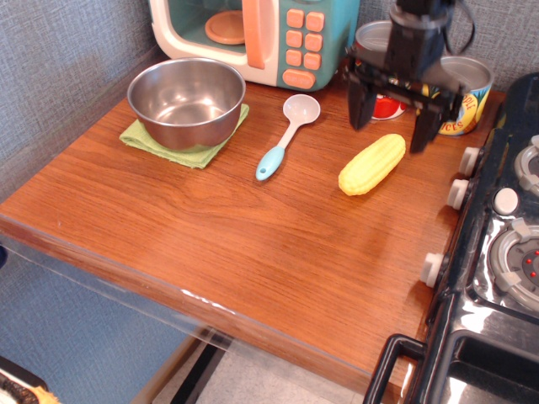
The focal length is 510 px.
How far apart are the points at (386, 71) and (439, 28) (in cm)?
5.2
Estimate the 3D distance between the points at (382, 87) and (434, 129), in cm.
5.5
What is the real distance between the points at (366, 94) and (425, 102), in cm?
5.1
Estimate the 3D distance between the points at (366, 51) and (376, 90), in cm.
3.2
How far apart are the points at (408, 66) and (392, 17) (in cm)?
3.9
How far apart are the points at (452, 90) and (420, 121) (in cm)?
3.4
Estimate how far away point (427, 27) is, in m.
0.350
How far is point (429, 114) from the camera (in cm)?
38.9
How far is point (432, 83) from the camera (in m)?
0.381
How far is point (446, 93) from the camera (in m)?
0.391
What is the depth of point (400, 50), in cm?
37.7
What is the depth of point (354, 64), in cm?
42.1
